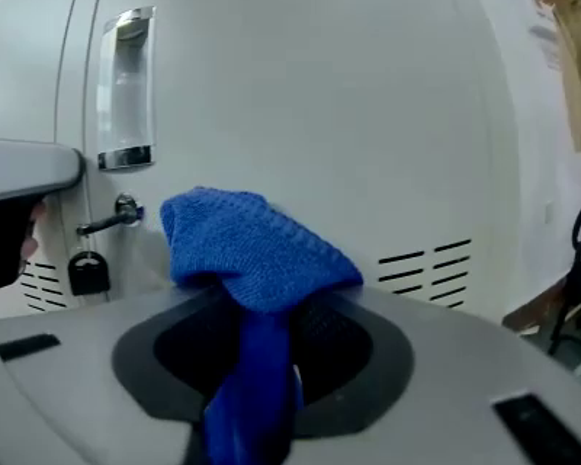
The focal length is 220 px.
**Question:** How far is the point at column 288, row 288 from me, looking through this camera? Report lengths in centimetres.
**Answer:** 8.7 centimeters.

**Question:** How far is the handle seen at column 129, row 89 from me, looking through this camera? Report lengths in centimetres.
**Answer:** 8.9 centimeters.

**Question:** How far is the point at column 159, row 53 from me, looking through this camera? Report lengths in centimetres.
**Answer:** 8.4 centimeters.

